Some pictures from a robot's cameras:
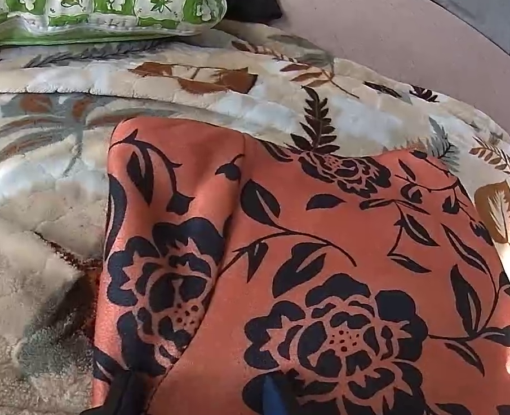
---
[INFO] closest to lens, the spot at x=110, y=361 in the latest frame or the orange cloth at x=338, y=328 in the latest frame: spot at x=110, y=361 in the latest frame
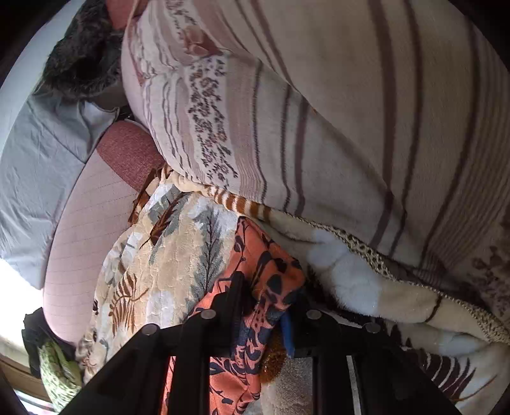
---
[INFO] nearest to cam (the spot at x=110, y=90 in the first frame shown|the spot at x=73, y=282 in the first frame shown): spot at x=73, y=282 in the first frame shown
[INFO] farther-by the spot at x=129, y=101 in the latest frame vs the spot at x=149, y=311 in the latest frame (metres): 0.120
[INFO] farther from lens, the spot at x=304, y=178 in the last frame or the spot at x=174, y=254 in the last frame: spot at x=174, y=254 in the last frame
